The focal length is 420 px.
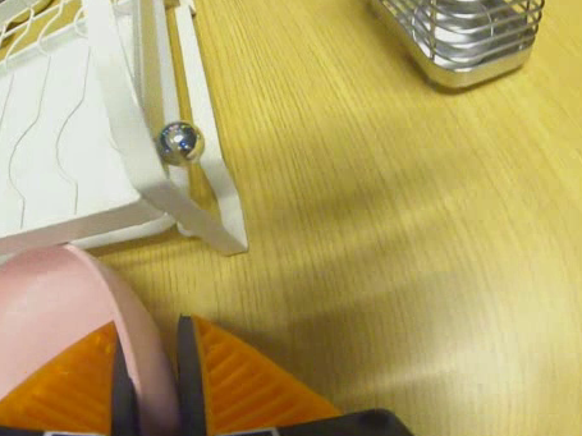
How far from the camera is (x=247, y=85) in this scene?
24.6 cm

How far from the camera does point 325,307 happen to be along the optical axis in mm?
182

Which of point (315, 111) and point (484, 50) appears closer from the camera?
point (484, 50)

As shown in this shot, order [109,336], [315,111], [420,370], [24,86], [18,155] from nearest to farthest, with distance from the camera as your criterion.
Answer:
[109,336], [420,370], [315,111], [18,155], [24,86]

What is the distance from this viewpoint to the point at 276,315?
0.186 m

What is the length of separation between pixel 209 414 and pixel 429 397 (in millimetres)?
104

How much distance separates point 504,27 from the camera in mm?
178

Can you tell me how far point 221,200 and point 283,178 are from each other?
3.4 centimetres

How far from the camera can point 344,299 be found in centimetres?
18.1

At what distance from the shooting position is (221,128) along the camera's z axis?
237 mm

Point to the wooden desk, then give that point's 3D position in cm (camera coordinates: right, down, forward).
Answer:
[457, 215], at (7.7, 0.1, 18.1)

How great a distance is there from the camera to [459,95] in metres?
0.202

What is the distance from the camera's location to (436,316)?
0.549ft

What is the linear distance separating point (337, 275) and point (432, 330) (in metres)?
0.053

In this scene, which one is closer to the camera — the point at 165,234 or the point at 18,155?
the point at 165,234

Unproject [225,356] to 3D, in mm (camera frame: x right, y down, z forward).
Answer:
(-18, 50, 126)

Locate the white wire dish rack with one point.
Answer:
(9, 125)

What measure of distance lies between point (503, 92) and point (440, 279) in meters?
0.115

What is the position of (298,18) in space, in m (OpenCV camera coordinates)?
(0.013, -0.152, 0.256)
